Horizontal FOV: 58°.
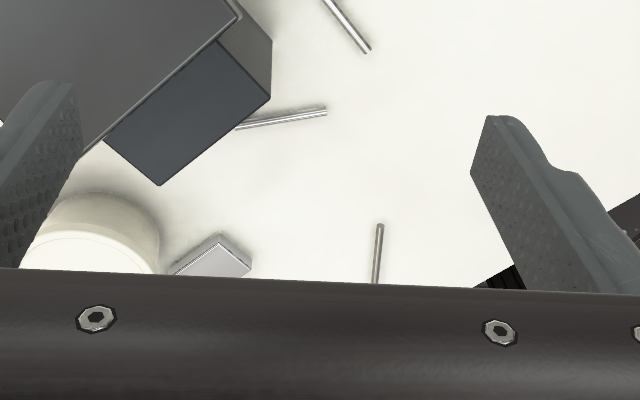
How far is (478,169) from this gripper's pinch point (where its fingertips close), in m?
0.056

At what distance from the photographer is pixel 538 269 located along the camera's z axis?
0.128 m

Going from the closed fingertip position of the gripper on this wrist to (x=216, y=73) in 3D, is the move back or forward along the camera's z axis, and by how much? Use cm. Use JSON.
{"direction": "forward", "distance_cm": 10.8}

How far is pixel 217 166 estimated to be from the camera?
393 millimetres

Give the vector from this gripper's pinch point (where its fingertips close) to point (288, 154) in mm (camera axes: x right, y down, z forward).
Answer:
(-12, -11, 228)

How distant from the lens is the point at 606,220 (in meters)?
0.123

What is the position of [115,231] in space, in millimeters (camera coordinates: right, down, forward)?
(-128, 20, 361)

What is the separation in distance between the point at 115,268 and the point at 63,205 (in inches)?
2.40

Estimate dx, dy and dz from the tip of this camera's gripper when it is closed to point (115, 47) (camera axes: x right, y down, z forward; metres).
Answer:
(-0.078, -0.046, 0.085)

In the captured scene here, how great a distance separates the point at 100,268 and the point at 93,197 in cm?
5.2

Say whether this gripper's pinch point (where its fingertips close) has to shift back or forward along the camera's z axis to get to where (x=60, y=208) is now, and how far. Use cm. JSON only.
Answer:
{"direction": "forward", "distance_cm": 22.4}

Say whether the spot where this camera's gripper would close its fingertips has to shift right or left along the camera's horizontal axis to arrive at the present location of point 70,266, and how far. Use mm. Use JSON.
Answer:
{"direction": "left", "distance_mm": 149}

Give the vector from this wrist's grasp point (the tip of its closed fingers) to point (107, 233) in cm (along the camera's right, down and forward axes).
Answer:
(-12.2, 4.0, 19.4)

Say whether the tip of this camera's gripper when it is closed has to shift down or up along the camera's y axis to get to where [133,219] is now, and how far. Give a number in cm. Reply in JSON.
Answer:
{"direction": "down", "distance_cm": 3.3}

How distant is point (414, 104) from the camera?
0.374 m

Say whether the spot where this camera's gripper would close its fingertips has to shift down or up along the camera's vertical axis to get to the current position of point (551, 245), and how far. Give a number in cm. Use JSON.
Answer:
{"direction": "down", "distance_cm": 2.9}

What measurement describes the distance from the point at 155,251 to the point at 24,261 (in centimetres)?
8.1

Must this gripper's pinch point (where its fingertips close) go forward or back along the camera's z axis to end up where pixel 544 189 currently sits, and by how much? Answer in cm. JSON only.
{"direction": "back", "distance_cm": 3.1}

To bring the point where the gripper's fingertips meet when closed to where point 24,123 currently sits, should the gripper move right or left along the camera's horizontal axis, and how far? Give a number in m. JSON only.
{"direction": "left", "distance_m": 0.057}

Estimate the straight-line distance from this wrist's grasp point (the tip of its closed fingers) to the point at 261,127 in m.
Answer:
0.219
